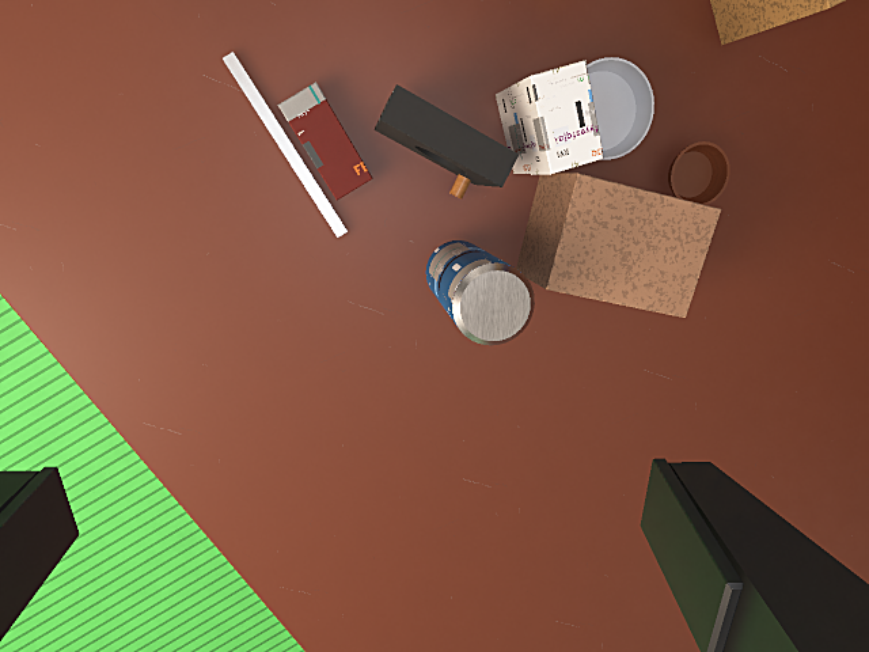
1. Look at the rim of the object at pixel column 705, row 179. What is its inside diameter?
4.8 centimeters.
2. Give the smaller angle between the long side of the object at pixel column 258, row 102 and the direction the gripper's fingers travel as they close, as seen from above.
60°.
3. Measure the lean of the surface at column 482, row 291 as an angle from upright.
90°.
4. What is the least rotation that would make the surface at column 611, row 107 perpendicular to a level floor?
90°.
